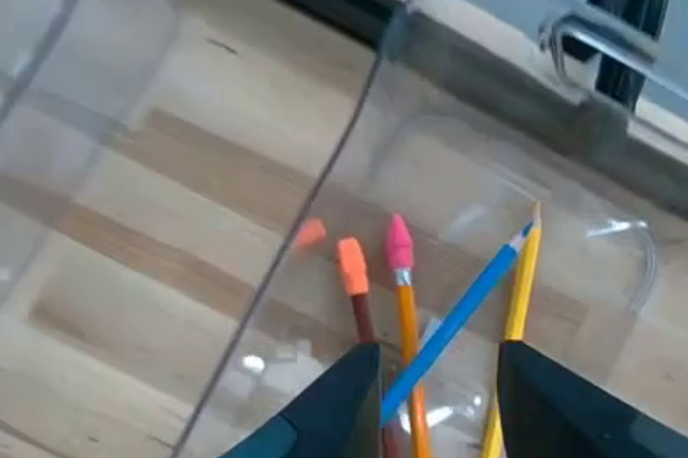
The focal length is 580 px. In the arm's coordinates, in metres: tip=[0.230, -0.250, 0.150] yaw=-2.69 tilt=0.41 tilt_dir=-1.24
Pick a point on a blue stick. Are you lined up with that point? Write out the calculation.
Blue stick: pixel (451, 329)
Where the gripper would land: (399, 323)
Offset right in the image ≈ 0.024 m
Offset up in the image ≈ -0.004 m
Image right, in the arm's axes = (cos(yaw), sin(yaw)) = (cos(-2.69), sin(-2.69)) = (-0.900, -0.436)
Image up, in the arm's axes = (-sin(yaw), cos(yaw)) = (0.436, -0.900)
Move = offset right × image right + offset up × image up = 0.024 × (-0.900, -0.436) + (-0.004) × (0.436, -0.900) = (-0.023, -0.007) m
Target = tip + move = (0.230, -0.250) + (-0.023, -0.007) = (0.207, -0.257) m
Distance to move = √((-0.023)² + (-0.007)²) = 0.024 m
Lined up (within 0.02 m)? 0.024 ≥ 0.02, so no
